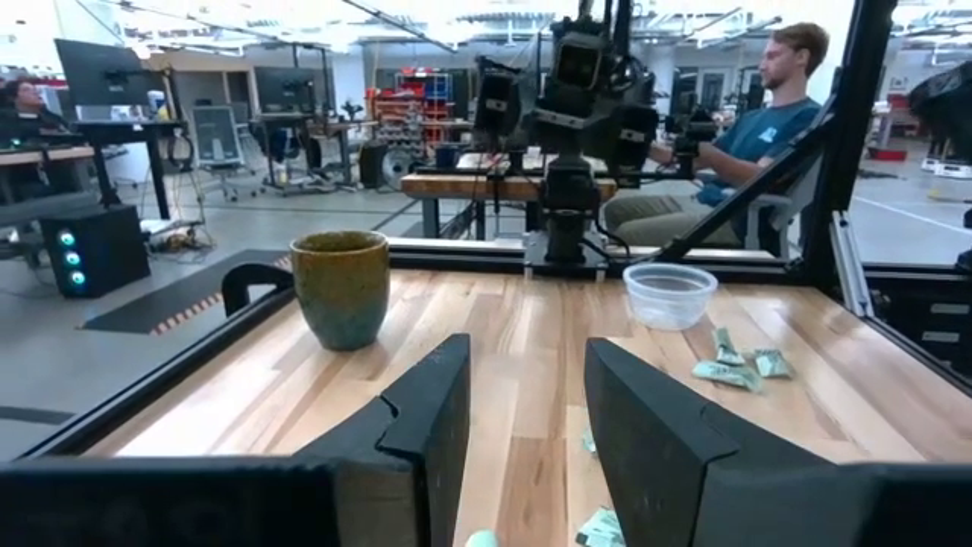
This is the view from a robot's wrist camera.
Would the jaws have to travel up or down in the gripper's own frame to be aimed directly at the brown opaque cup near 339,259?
down
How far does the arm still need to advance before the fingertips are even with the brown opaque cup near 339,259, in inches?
14.4 in
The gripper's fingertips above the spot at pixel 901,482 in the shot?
yes
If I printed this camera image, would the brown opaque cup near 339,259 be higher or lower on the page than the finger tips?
higher
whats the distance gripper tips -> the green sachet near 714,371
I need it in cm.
43.7 cm
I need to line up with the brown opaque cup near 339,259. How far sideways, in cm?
16.0 cm left
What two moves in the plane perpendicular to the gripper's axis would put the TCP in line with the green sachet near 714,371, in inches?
8.3 in right, 7.8 in down
